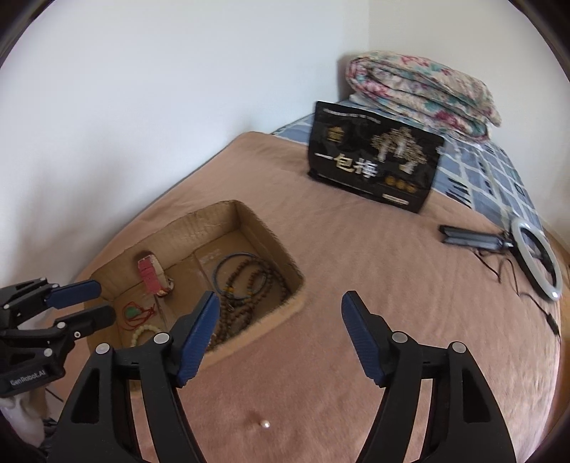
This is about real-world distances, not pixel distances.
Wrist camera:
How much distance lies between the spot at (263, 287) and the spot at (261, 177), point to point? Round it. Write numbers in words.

Twenty-four centimetres.

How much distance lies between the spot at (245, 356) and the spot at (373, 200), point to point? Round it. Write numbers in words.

Thirty-three centimetres.

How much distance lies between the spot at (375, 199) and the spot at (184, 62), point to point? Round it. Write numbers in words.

Forty-seven centimetres.

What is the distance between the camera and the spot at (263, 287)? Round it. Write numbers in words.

Twenty-six centimetres.

